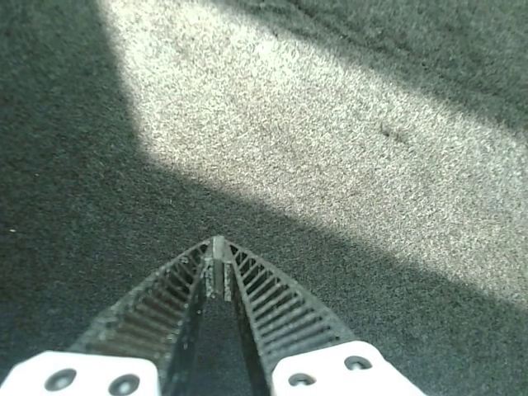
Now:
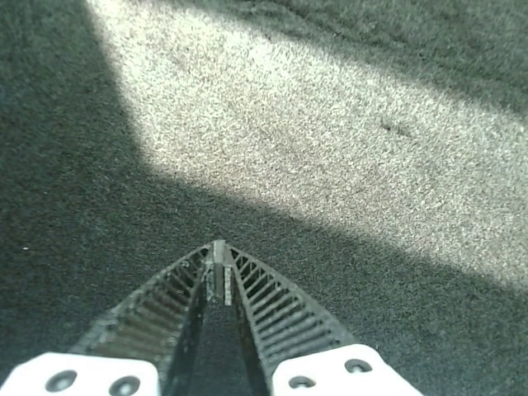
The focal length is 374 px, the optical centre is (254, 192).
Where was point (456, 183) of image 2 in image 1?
[448, 193]
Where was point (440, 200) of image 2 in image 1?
[432, 208]
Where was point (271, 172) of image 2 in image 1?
[269, 170]
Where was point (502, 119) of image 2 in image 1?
[496, 133]
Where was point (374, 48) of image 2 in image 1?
[378, 53]
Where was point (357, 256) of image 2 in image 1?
[348, 258]
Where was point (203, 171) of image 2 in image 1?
[201, 163]
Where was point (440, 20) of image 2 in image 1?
[444, 31]
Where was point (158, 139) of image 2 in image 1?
[157, 127]
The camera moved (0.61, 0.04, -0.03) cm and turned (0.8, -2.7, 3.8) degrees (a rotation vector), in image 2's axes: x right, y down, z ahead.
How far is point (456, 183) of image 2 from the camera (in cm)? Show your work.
In image 1: (448, 193)
Lens distortion: small
Without the rotation = (448, 193) rotated by (-0.8, 2.7, -3.8) degrees = (471, 185)
Parallax in x = 471 − 456 = 15 px
Pixels from centre = 471 − 254 = 217 px
Depth = (focal length × move right − pixels from centre × move ahead) ÷ parallax = (374 × 0.61 − 217 × (-0.03)) ÷ 15 = (228.14 − (-6.51)) ÷ 15 = 234.65 ÷ 15 = 15.6 cm
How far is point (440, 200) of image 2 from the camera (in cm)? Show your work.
In image 1: (432, 208)
Lens distortion: small
Without the rotation = (432, 208) rotated by (-0.8, 2.7, -3.8) degrees = (455, 201)
Parallax in x = 455 − 440 = 15 px
Pixels from centre = 455 − 254 = 201 px
Depth = (focal length × move right − pixels from centre × move ahead) ÷ parallax = (374 × 0.61 − 201 × (-0.03)) ÷ 15 = (228.14 − (-6.03)) ÷ 15 = 234.17 ÷ 15 = 15.6 cm
